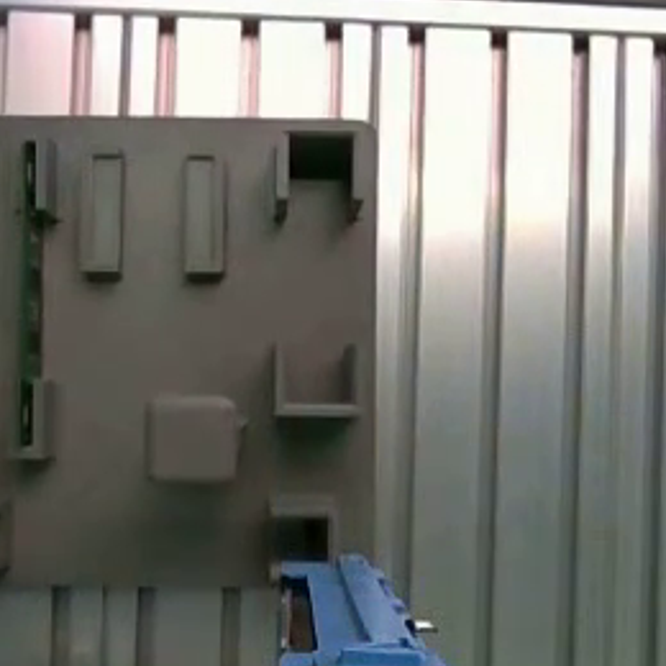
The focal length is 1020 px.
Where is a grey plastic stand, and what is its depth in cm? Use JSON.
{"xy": [152, 306], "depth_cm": 46.6}
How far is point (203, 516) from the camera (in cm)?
46.8
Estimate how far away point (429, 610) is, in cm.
47.8
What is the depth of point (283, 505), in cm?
43.9
